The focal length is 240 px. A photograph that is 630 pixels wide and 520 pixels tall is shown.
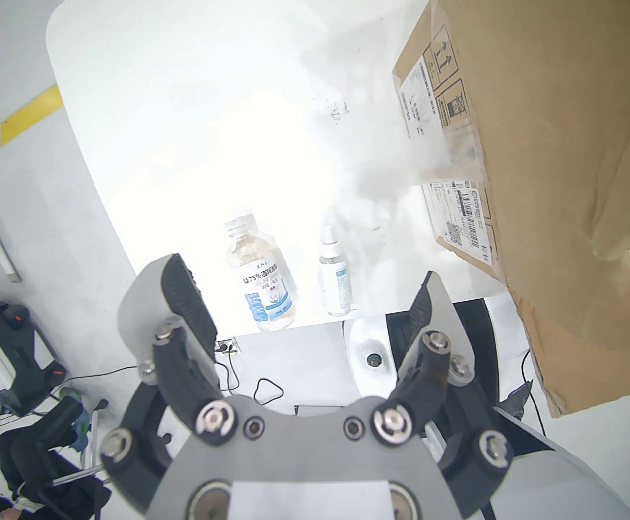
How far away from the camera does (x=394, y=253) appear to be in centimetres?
36.3

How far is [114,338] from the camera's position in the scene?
1.294 m

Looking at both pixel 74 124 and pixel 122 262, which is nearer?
pixel 74 124

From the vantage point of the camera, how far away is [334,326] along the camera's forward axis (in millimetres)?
1144

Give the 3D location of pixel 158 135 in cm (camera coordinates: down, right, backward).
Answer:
(-18.8, -21.9, -33.7)

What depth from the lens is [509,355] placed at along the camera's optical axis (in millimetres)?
698

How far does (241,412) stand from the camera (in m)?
0.061

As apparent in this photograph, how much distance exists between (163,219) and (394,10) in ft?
1.421

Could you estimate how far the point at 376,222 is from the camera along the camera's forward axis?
35.0 centimetres

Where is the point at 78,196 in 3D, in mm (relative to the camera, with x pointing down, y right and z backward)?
(-325, -1123, -1086)

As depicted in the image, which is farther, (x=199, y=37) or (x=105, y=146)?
(x=105, y=146)

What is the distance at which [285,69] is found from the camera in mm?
294

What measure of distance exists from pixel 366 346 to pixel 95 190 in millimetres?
1384

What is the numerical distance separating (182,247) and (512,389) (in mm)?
1058

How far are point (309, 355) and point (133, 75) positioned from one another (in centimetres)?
118.4

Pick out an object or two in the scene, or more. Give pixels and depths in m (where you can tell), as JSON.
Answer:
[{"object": "clear bottle", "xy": [261, 283]}, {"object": "spray bottle", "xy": [334, 283], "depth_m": 0.349}]

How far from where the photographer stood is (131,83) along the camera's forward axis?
0.315 m
